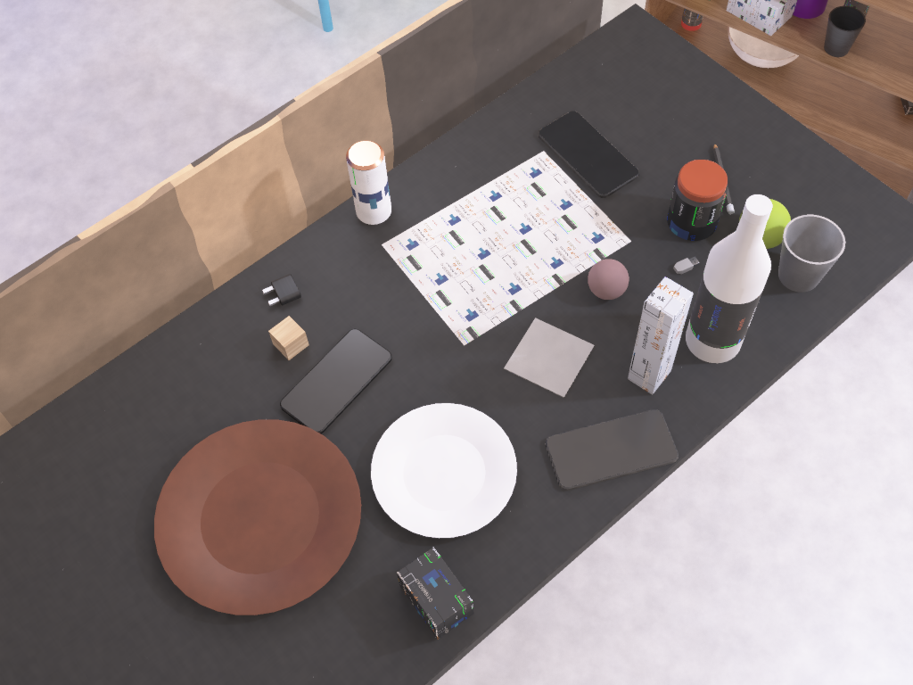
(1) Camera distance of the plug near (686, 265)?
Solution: 1.55 m.
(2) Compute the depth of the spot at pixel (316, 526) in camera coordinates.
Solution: 1.38 m.
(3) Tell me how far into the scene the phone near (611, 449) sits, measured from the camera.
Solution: 1.41 m.
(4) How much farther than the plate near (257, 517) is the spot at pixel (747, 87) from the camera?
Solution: 0.34 m.
